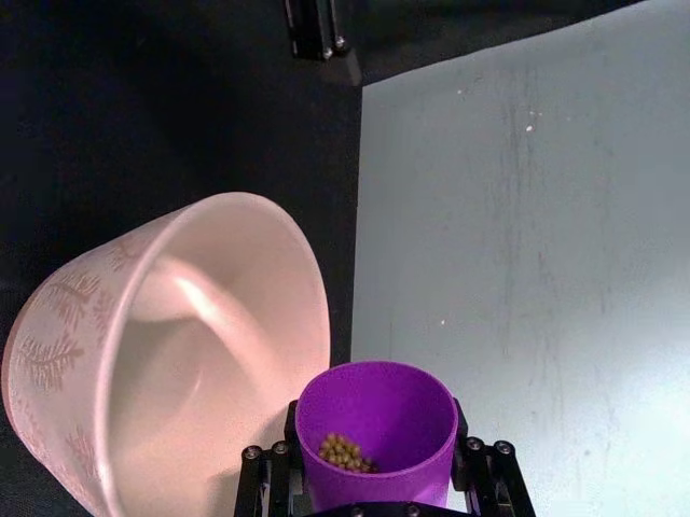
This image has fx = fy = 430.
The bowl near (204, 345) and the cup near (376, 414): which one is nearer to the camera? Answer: The cup is nearer.
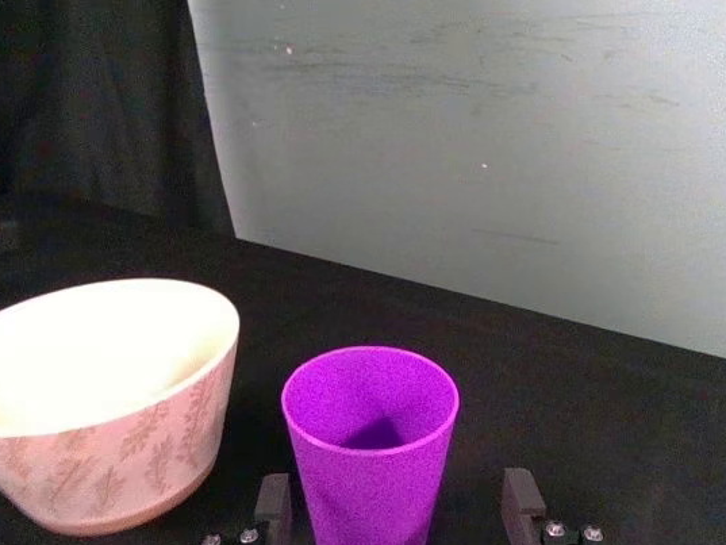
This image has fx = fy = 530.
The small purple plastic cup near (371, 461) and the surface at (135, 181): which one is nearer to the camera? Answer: The small purple plastic cup near (371, 461) is nearer.
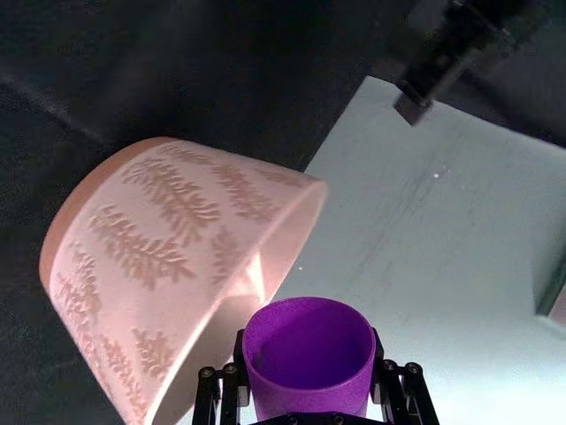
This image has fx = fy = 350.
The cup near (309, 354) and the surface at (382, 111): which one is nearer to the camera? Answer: The cup near (309, 354) is nearer.
